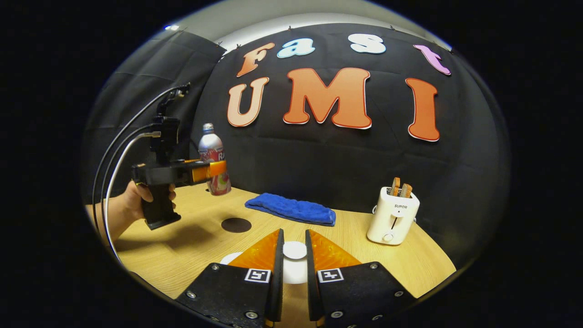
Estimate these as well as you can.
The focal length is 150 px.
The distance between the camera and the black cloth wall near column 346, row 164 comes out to 520mm.
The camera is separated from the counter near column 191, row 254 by 210mm.
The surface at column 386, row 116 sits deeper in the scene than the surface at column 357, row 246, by 87mm.
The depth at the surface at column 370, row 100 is 423mm.
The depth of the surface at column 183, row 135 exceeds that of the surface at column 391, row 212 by 449mm.
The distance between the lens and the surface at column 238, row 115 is 699mm.
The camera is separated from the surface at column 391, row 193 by 364mm.
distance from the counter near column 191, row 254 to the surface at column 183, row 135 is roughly 855mm
